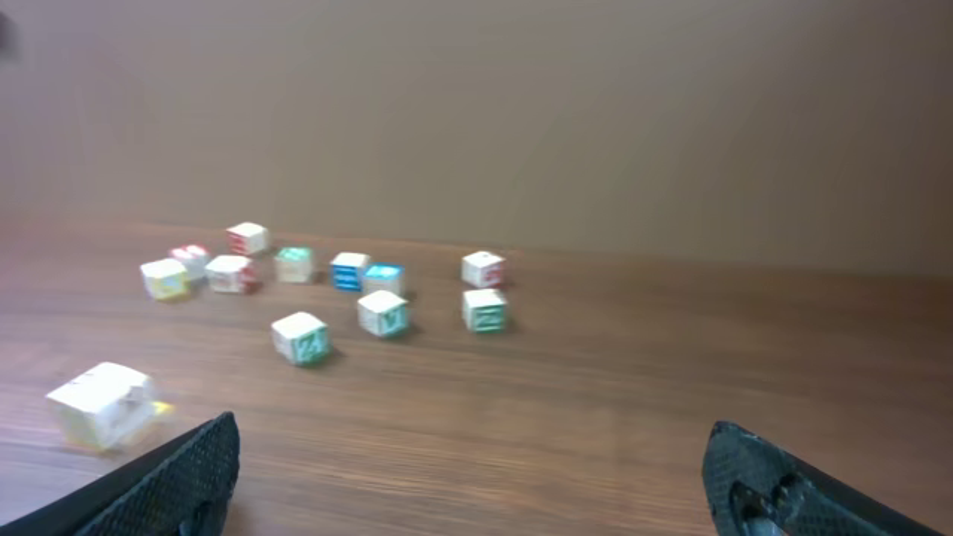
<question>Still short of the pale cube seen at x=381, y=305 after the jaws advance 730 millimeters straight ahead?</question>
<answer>No</answer>
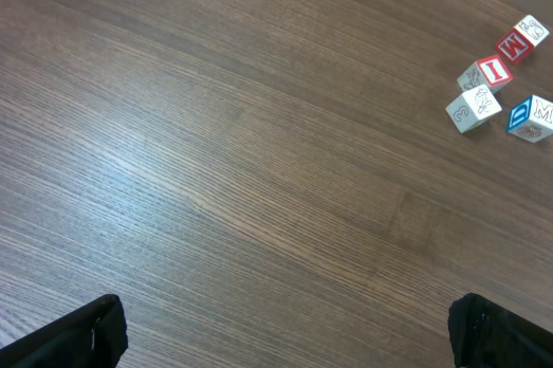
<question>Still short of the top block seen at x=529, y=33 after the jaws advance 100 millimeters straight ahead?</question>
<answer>Yes</answer>
